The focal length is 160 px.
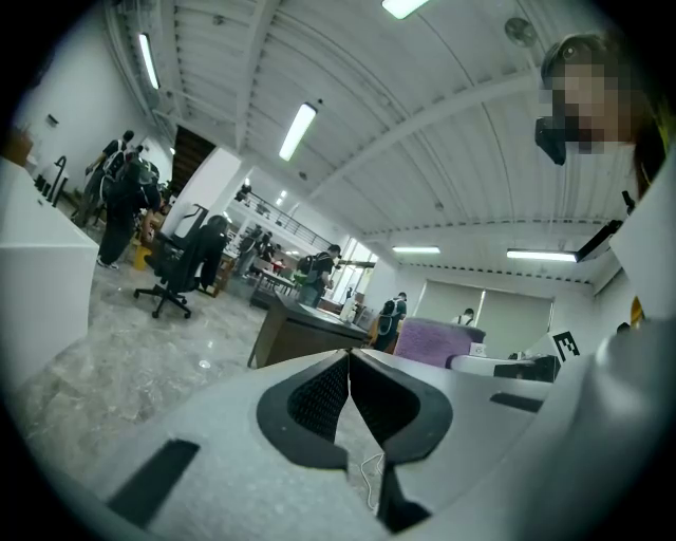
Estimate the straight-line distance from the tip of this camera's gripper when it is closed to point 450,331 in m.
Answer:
0.117

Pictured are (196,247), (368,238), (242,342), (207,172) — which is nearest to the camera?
(196,247)

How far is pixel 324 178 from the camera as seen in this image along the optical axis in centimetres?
287.1

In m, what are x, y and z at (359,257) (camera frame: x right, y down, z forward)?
(0.506, -0.376, 5.163)

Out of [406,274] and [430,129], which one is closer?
[430,129]

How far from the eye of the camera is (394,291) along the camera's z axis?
5117 mm

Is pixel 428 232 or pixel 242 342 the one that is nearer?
pixel 242 342

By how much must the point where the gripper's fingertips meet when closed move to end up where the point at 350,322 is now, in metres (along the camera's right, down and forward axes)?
(0.051, 0.475, 1.405)

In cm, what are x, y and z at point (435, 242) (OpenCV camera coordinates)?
(206.2, -59.4, 329.9)

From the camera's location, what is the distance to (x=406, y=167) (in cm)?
190.8

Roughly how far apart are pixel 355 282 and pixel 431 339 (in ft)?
16.124

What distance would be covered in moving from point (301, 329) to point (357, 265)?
13.628ft

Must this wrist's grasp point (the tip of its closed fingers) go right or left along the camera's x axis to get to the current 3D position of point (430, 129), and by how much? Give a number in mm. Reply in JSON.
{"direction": "right", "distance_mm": 912}

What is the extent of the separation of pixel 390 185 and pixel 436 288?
341.8 cm

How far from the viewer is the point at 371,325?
189.14 inches

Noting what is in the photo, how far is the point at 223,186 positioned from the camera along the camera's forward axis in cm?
275.6

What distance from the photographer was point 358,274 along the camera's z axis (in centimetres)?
509.4

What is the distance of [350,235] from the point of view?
14.056 ft

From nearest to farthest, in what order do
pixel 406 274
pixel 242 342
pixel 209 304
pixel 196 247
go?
pixel 196 247 < pixel 242 342 < pixel 209 304 < pixel 406 274

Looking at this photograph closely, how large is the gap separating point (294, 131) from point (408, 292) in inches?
190.87

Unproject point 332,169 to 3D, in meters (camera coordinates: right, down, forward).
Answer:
(-0.212, -1.762, 2.566)

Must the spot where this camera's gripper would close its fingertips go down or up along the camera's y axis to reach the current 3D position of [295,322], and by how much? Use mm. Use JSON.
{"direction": "down", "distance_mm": 308}

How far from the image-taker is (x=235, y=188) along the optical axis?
2668mm

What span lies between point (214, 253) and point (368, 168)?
236.6 centimetres

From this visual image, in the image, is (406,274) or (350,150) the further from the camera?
(406,274)

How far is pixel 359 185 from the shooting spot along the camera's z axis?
2700 mm

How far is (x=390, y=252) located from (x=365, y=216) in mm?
1636
